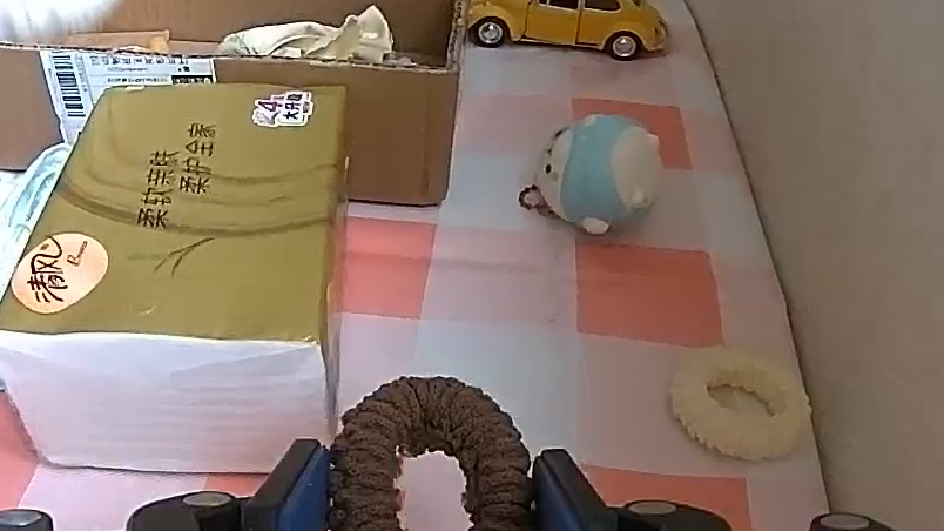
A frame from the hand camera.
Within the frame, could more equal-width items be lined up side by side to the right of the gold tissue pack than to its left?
yes
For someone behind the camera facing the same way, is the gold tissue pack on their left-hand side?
yes
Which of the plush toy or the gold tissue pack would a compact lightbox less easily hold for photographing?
the gold tissue pack
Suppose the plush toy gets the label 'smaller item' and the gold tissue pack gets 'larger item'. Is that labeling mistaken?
no
